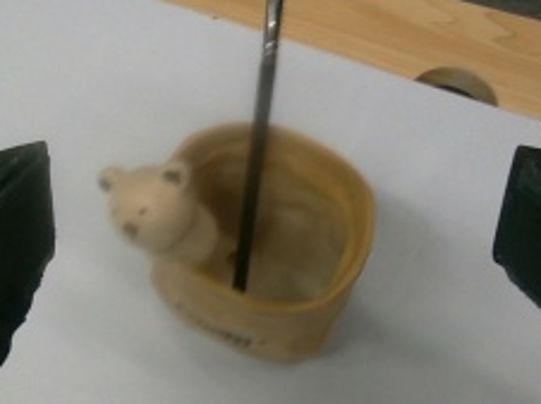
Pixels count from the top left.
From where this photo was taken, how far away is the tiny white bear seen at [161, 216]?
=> 0.150 metres
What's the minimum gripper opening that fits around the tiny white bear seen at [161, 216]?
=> 0.024 metres
